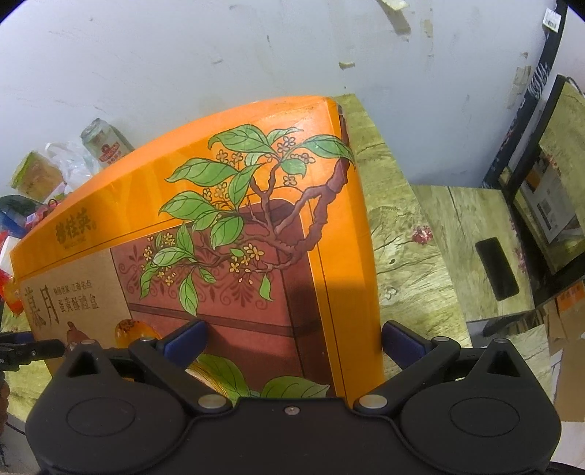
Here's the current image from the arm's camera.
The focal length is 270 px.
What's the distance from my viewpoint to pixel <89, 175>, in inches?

16.2 in

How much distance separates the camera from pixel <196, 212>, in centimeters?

11.1 cm

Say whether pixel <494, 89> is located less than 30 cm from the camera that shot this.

nope

